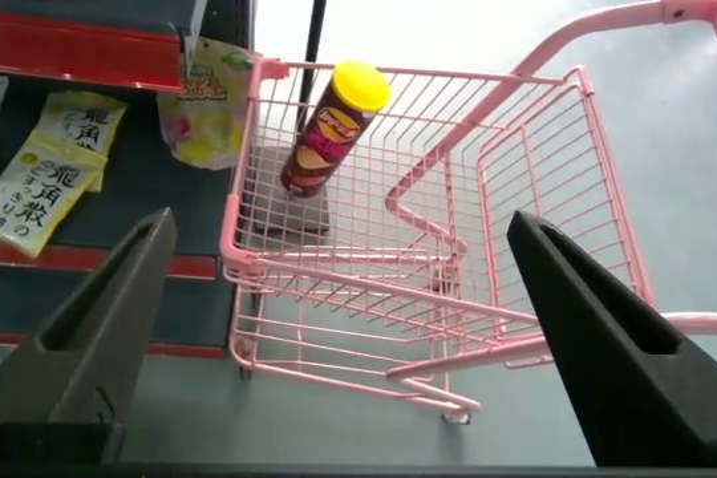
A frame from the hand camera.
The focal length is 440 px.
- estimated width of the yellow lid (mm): 65
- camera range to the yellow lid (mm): 476
